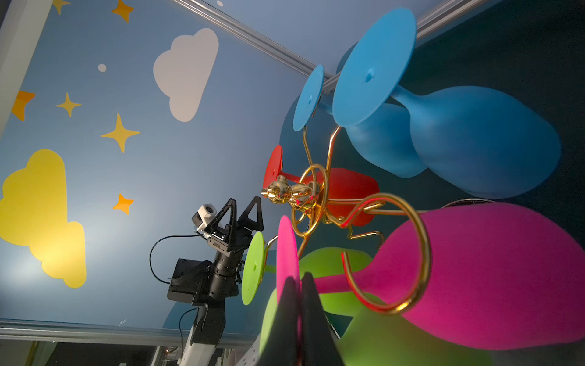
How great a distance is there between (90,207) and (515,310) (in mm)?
910

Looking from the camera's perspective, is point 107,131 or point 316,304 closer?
point 316,304

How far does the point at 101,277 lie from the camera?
0.656 m

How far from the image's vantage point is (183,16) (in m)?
0.681

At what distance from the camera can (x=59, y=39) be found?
586 mm

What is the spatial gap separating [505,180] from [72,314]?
1.060 meters

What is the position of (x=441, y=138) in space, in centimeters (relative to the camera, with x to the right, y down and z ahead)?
(11.3, -2.1, 15.8)

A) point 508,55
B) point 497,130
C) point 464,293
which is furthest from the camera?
point 508,55

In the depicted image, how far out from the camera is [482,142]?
0.150 meters

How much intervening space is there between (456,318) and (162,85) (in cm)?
83.4

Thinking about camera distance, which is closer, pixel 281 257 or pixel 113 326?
pixel 281 257

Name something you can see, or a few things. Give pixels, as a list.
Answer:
- pink wine glass [491,275]

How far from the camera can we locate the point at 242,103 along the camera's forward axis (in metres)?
0.761

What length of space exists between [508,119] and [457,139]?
0.114ft

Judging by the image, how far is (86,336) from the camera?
0.632 meters

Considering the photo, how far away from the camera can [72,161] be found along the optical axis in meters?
0.613

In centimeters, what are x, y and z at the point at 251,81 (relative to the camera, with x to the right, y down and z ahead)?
(-15.8, -30.0, 76.6)

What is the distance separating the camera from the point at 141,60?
0.652m
